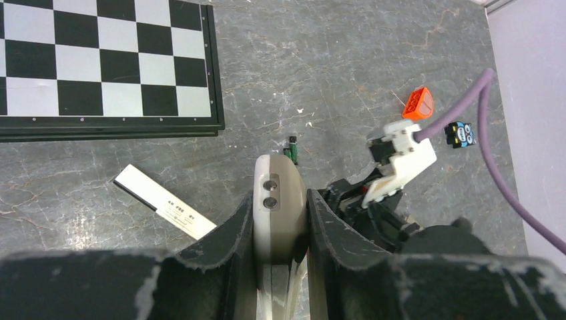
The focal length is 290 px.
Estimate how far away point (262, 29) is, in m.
0.43
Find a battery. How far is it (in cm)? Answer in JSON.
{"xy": [292, 138], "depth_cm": 41.4}
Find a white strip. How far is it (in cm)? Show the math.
Position in the image: (175, 211)
Endpoints: (158, 213), (171, 194)
Apparent span = sqrt((171 - 158)^2 + (213 - 194)^2) = 23 px
True span: about 2.3 cm
Depth = focal length * true span / apparent span = 290 * 2.3 / 23 = 29.0 cm
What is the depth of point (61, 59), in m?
0.27
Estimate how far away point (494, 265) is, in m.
0.03
